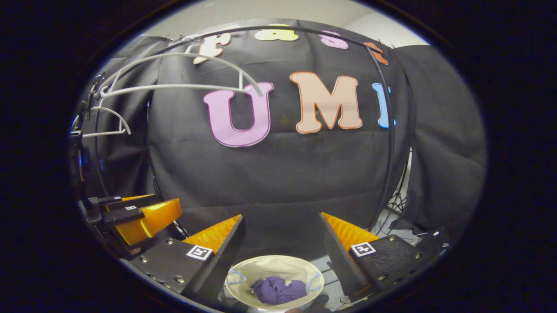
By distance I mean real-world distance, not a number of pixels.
<question>Can you estimate how far pixel [216, 122] is from pixel [251, 151]? Answer in a sentence.</question>
<answer>It comes to 8.3 in.</answer>
<question>Where along the depth axis is pixel [251, 151], counting from the camera? Tell me briefly.</question>
<answer>About 22.1 in from the camera.</answer>
<question>How much farther than pixel [216, 122] is pixel [299, 201] from the camera? Tell me briefly.</question>
<answer>Roughly 3.6 in.</answer>
<question>I want to know how far pixel [171, 96] is from the camera. Answer in a sentence.</question>
<answer>The depth is 17.4 in.</answer>
